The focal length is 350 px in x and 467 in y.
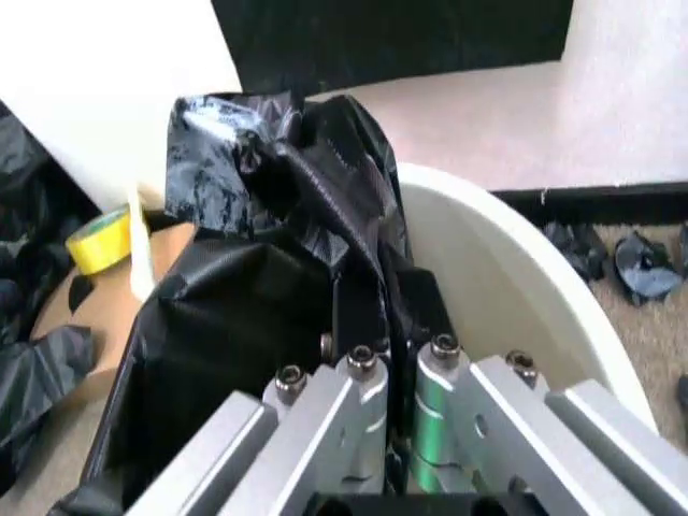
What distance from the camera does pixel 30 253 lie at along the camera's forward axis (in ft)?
1.791

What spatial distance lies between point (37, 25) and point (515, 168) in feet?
2.079

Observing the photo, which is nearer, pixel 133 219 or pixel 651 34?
pixel 651 34

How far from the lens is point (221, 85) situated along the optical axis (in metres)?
0.459

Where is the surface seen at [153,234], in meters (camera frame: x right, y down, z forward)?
(-0.314, -0.032, 0.584)

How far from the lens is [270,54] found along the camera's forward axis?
0.366m

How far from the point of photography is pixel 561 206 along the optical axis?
0.451 meters

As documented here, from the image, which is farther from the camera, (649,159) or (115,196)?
(115,196)

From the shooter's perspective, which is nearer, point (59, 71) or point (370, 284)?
point (370, 284)

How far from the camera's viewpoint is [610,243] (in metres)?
0.442

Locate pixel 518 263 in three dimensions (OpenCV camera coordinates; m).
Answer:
(0.098, 0.002, 0.192)

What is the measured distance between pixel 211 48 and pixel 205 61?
18mm

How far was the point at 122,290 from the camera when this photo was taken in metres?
0.549

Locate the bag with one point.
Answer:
[247, 270]

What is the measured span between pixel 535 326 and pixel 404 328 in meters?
0.130

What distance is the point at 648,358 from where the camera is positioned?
0.380m

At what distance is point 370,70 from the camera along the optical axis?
1.157 ft

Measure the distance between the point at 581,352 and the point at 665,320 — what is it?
0.342 metres
